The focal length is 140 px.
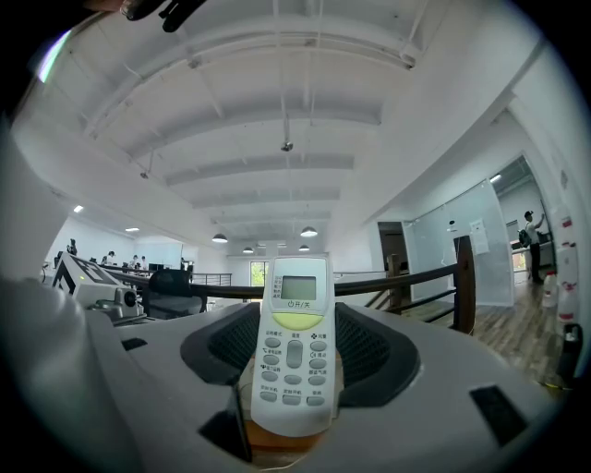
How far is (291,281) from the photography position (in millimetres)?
100

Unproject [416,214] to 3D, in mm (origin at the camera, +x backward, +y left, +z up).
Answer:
(-3105, -3284, 574)

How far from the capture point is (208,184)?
3454mm

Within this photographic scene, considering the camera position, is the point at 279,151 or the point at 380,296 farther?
the point at 279,151

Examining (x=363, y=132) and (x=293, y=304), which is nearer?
(x=293, y=304)

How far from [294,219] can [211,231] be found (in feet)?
11.298

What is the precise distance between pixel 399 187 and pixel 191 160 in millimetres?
4344

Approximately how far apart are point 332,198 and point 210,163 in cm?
369.8

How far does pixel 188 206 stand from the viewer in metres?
4.060

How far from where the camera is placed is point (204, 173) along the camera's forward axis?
310.5 centimetres

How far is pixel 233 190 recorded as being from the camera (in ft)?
12.666

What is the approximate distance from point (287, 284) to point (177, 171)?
4546 mm

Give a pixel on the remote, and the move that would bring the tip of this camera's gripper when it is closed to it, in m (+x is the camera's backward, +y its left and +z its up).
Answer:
(294, 342), offset (0.030, -0.005, -0.015)

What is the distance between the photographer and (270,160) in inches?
121.96

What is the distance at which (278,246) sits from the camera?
20.775 ft

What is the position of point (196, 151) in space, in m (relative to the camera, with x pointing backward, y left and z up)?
(-2.461, 2.257, 1.909)

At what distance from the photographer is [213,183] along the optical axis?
3453 millimetres

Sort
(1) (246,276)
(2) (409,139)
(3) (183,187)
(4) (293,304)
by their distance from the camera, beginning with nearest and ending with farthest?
(4) (293,304) → (2) (409,139) → (3) (183,187) → (1) (246,276)
